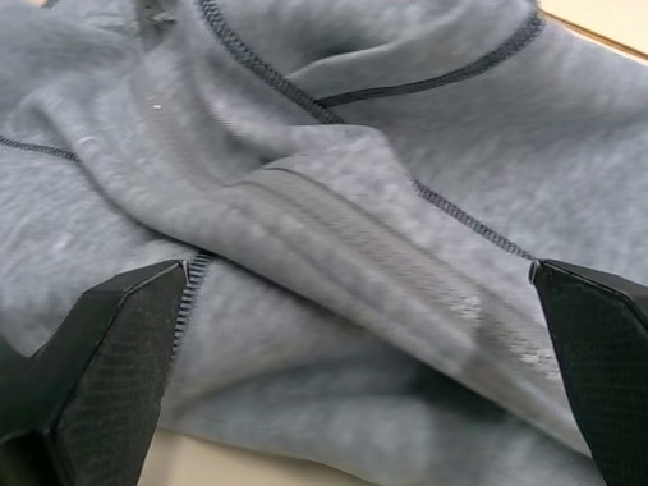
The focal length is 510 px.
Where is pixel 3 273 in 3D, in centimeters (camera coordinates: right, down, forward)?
(-7.8, 0.7, 12.1)

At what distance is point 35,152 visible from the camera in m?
0.15

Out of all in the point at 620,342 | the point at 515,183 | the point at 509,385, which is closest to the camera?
the point at 620,342

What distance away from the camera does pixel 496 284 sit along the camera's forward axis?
0.12m

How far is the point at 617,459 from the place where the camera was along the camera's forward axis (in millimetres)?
75

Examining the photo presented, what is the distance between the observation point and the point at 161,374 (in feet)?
0.29

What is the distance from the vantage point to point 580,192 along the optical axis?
149 millimetres

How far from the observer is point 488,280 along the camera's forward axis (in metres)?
0.12

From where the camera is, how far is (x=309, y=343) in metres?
0.12

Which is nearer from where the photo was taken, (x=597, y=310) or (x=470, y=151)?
(x=597, y=310)

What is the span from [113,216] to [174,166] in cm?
3.4

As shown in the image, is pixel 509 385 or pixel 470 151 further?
pixel 470 151

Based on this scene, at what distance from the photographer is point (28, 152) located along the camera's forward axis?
5.94 inches

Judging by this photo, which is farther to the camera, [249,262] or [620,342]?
[249,262]

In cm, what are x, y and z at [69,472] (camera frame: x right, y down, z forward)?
(-3.0, 2.7, 5.9)

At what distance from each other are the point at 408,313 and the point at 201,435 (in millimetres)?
71

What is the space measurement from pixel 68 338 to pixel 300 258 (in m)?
0.06

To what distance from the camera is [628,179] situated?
147 mm

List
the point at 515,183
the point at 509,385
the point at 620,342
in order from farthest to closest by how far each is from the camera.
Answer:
the point at 515,183 → the point at 509,385 → the point at 620,342

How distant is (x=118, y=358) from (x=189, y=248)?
52mm

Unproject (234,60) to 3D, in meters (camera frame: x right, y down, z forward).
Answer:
(-0.027, -0.055, 0.152)

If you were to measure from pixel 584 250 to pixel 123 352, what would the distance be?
0.406 feet

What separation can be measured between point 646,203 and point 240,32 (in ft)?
0.42
